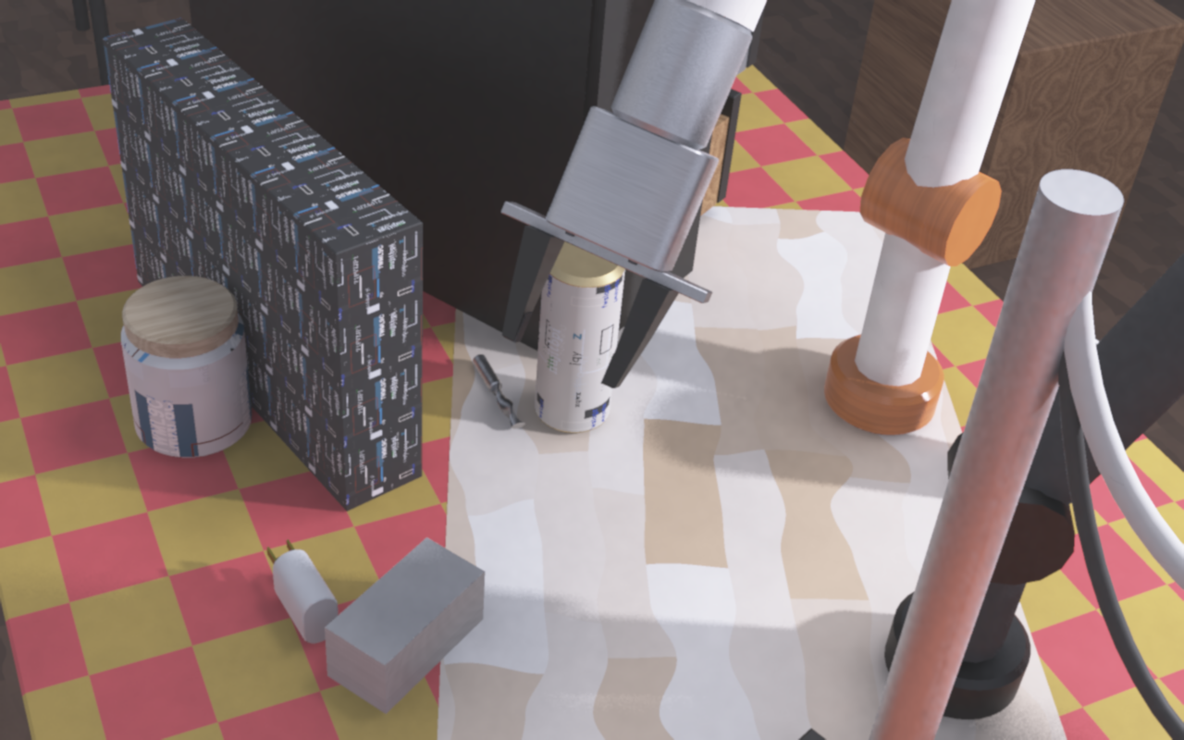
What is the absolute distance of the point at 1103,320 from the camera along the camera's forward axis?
2.630 metres

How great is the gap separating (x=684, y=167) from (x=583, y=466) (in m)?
0.361

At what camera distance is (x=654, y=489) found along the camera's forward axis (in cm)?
102.0

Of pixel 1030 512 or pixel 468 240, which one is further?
pixel 468 240

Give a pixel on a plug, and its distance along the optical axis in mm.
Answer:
(303, 593), 881 mm

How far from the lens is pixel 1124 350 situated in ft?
2.439

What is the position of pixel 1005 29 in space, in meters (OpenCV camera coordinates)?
(0.246, -0.203, 0.905)

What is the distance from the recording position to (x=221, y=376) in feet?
3.200

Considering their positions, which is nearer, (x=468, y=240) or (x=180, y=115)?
(x=180, y=115)

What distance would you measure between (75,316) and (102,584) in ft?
0.887

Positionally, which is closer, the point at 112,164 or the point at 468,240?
the point at 468,240

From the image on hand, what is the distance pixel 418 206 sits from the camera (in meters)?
1.124

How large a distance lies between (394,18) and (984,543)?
587mm

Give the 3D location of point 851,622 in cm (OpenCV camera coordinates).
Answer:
(16.1, 15.7, 94.2)

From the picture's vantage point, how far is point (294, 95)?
3.761ft

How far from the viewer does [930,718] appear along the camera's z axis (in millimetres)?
727

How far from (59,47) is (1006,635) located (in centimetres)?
270.0

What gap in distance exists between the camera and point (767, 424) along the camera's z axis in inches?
42.53
